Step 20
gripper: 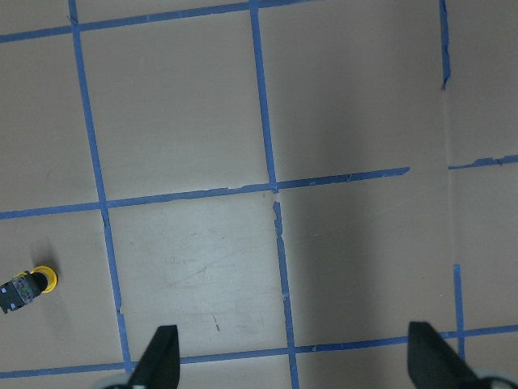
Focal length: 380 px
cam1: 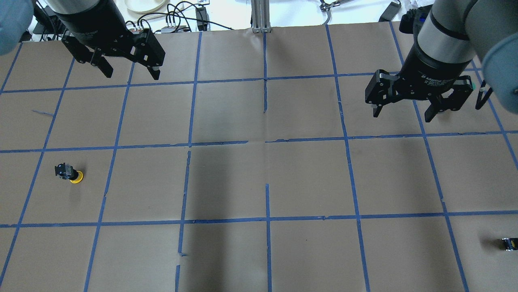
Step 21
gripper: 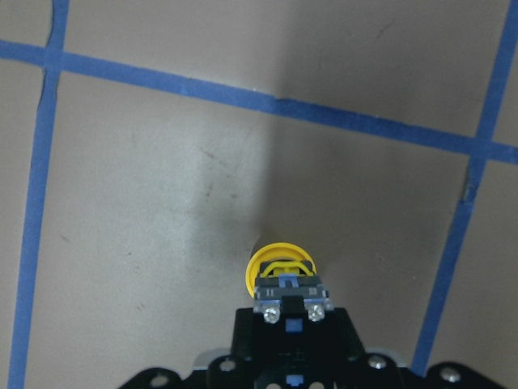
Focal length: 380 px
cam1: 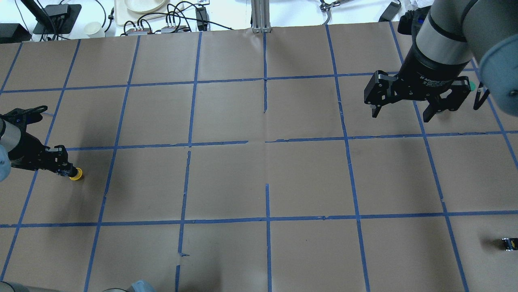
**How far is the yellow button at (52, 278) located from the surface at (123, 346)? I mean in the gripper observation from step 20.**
140 mm

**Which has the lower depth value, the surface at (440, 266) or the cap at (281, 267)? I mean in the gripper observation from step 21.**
the cap at (281, 267)

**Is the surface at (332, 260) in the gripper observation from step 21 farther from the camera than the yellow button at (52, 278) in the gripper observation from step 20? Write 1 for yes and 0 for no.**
0

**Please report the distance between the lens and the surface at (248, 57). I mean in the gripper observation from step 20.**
501 mm

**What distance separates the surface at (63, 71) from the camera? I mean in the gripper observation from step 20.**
511 mm

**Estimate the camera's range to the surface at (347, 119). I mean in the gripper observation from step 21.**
211 mm

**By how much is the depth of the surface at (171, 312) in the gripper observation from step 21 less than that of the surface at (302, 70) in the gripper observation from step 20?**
274 mm

